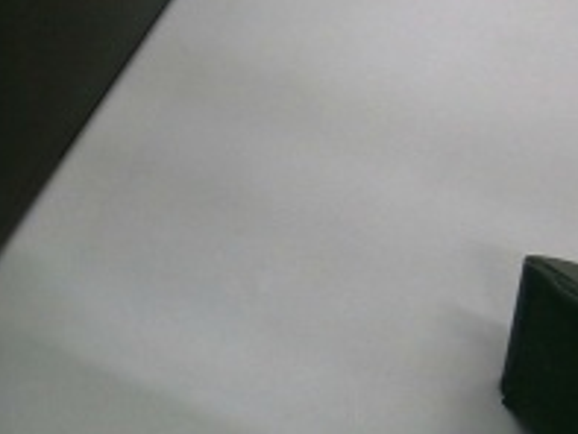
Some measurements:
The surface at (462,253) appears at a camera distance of 5.8 inches.
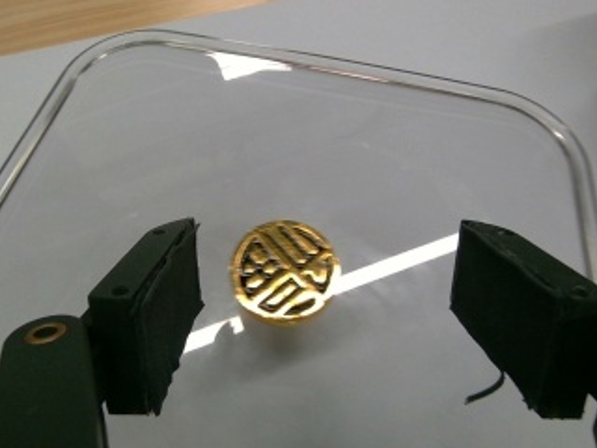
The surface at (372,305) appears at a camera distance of 6.3 inches.
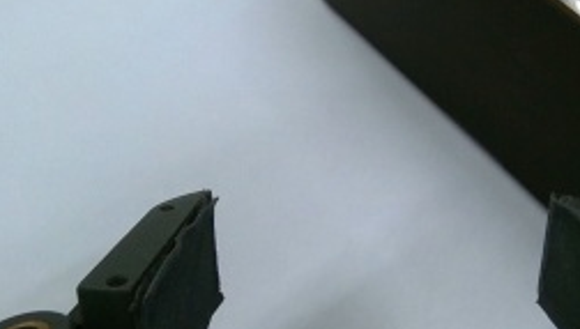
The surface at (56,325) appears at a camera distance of 2.7 inches.
